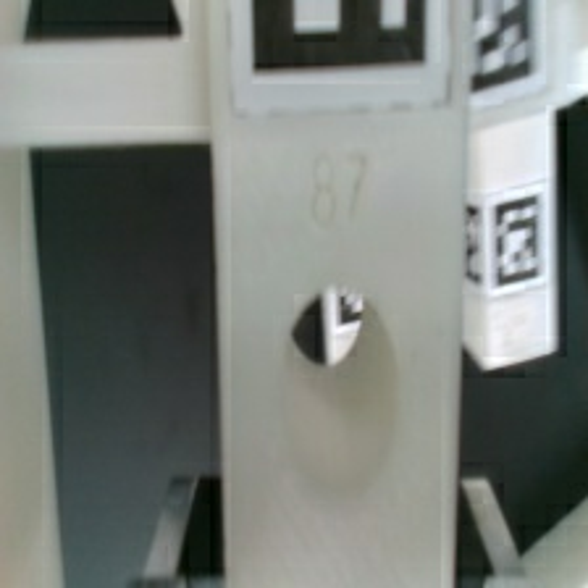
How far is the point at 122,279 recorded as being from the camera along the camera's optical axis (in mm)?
222

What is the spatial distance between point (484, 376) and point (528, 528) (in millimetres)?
53

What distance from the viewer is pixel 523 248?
0.585 ft

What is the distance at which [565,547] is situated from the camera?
8.35 inches

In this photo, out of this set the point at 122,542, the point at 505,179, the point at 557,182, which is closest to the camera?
the point at 505,179

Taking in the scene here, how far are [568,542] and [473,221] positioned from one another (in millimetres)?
112

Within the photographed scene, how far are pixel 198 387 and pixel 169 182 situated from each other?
0.207ft

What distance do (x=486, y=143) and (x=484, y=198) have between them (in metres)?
0.01

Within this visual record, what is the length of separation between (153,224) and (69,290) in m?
0.05

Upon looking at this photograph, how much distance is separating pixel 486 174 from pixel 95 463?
21.8 centimetres

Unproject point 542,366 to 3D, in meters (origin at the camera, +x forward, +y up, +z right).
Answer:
(0.212, -0.022, 0.124)

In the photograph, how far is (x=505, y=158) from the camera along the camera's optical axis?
0.18 m

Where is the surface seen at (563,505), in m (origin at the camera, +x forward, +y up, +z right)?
(0.218, -0.064, 0.139)

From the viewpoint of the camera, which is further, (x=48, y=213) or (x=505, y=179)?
(x=48, y=213)

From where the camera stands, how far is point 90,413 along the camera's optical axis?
0.23 metres

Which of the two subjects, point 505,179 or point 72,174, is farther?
point 72,174

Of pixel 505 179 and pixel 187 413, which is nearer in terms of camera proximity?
pixel 505 179

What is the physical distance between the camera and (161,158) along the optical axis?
0.701 feet

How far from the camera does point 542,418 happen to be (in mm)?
215

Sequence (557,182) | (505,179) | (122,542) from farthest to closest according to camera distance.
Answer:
(122,542) → (557,182) → (505,179)

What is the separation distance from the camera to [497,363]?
7.24 inches

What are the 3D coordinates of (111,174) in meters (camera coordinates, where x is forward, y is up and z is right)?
(0.216, 0.034, -0.097)

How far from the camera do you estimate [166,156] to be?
21.4 centimetres
